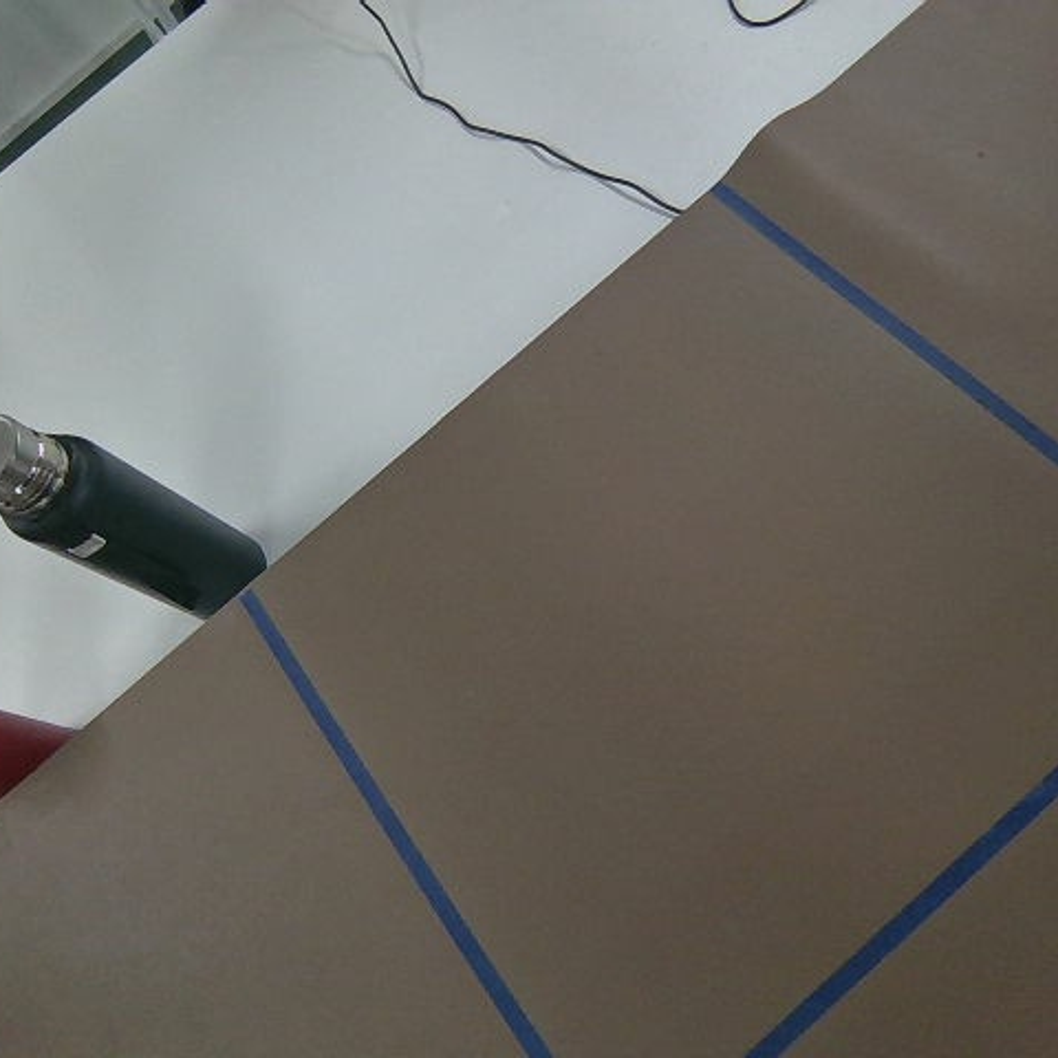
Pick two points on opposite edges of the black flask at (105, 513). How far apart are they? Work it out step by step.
Real size: about 6.8 cm
Endpoints: (80, 564), (129, 465)
Size in the image = sqrt((129 - 80)^2 + (564 - 465)^2) = 110 px
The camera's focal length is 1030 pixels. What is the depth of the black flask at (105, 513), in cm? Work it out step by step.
Depth = focal length * real size / size in the image = 1030 * 6.8 / 110 = 63.7 cm
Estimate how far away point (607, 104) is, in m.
0.866
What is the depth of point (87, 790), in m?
0.627
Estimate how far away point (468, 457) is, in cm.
64.5
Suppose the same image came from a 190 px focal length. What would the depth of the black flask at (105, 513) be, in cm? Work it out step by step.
Depth = focal length * real size / size in the image = 190 * 6.8 / 110 = 11.7 cm
